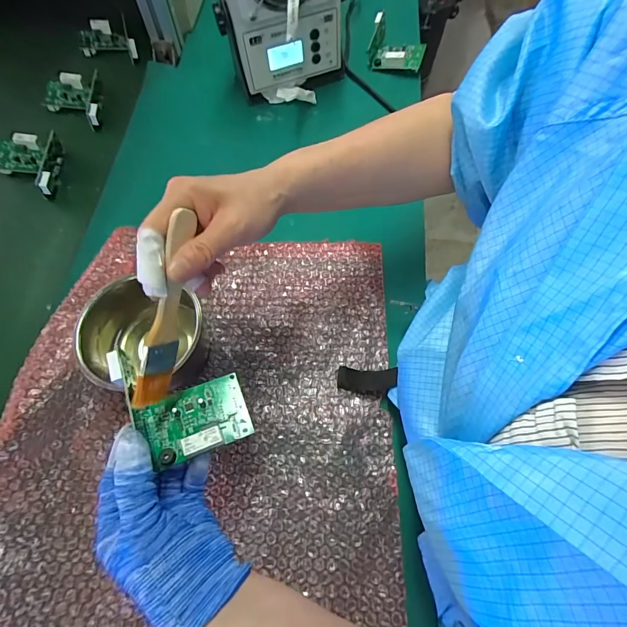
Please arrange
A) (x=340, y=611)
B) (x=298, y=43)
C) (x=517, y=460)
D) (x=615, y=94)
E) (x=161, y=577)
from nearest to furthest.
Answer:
(x=517, y=460), (x=615, y=94), (x=161, y=577), (x=340, y=611), (x=298, y=43)

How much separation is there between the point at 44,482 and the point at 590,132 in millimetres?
522

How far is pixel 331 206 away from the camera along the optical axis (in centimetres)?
32.3

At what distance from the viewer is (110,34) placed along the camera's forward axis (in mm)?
635

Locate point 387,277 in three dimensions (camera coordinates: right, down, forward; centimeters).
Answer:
(9.8, -4.7, 47.9)

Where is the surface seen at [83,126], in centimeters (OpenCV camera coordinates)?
(-36.5, -29.8, 57.3)

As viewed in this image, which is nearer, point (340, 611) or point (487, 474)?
point (487, 474)

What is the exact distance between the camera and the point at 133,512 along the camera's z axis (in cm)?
22.8

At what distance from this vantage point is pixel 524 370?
191mm

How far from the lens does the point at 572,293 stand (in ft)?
0.576

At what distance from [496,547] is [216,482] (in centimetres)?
26.7

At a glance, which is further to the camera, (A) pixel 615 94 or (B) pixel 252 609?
(B) pixel 252 609

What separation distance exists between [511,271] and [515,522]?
0.129 meters

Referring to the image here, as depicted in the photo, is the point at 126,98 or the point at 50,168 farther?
the point at 126,98

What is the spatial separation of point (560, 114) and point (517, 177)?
0.038 meters

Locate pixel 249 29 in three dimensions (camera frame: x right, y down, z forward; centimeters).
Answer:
(-8.5, -37.6, 47.8)

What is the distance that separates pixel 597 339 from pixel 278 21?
1.777 ft

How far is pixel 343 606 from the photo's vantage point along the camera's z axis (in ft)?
1.043

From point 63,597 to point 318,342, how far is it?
33.5cm

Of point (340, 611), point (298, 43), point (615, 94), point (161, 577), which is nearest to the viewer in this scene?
point (615, 94)

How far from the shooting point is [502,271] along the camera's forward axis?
8.41 inches

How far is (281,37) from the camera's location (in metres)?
0.504

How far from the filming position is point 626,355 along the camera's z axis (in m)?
0.156
